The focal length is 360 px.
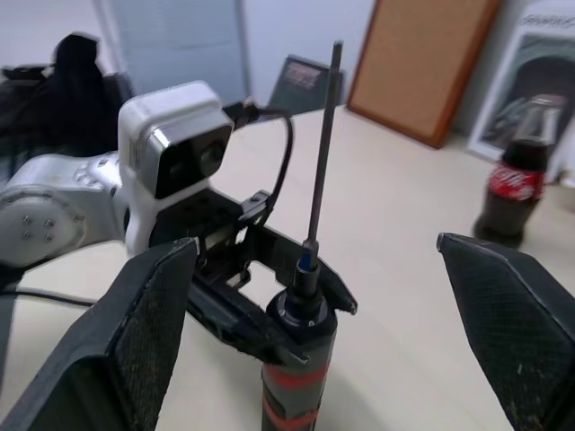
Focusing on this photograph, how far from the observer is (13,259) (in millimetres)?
220

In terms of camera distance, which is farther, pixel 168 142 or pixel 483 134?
pixel 483 134

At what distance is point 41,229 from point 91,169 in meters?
0.048

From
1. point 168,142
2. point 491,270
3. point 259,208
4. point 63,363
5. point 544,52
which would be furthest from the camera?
point 544,52

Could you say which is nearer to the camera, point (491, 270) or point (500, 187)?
point (491, 270)

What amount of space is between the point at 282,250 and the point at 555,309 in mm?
153

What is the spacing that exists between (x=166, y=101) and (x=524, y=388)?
161 millimetres

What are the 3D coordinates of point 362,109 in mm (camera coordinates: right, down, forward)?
(186, -251, 818)

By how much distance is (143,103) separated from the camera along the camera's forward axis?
0.509 ft

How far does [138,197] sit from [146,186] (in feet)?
0.046

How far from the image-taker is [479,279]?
0.271 ft

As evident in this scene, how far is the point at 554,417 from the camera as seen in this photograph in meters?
0.060

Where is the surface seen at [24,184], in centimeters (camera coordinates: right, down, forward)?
(-15.7, -2.0, 21.1)

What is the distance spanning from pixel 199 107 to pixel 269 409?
16.9 cm

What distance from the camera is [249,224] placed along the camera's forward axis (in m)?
0.213

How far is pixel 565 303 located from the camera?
0.064 m

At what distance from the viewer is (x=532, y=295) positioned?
0.066 m

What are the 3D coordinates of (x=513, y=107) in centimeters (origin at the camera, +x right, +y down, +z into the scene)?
(40.0, -18.9, 60.1)

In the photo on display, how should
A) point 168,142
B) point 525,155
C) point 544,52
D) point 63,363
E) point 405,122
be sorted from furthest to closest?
point 405,122 → point 544,52 → point 525,155 → point 168,142 → point 63,363

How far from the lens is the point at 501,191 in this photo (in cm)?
39.6

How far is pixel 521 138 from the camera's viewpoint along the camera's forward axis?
0.385 m

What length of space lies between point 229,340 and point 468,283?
0.100 meters

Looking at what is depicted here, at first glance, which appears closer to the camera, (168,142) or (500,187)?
(168,142)
